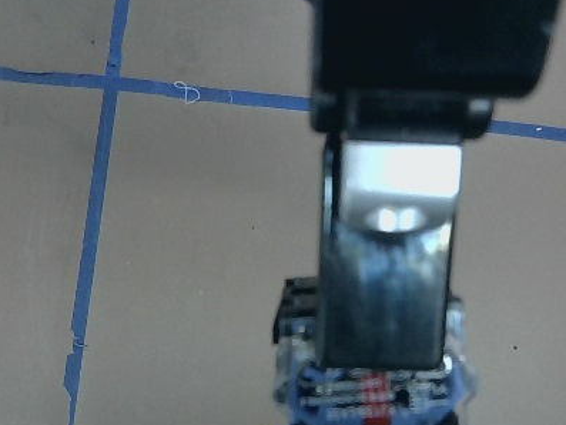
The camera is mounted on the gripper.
Prompt: Judging from the image, how far is the point at (250, 4) from the point at (29, 166)?
A) 7.6in
B) 3.5in
Response: A

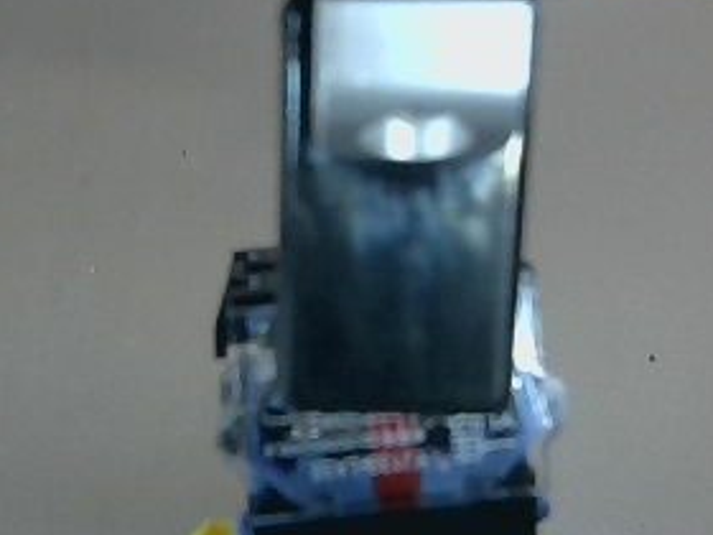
Prompt: Judging from the image, how far is the point at (373, 80) from the point at (530, 457)?
A) 2.0in
B) 1.1in
Response: A

